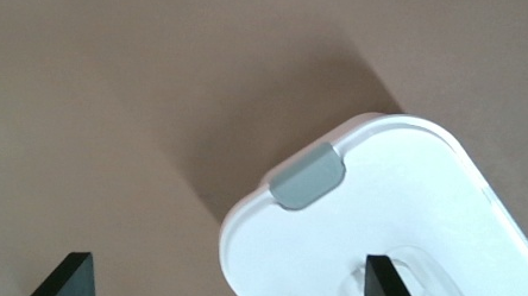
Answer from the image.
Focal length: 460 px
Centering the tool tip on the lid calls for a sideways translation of 12.1 centimeters to the right.
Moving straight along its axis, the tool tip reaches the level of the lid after 22.0 centimeters.
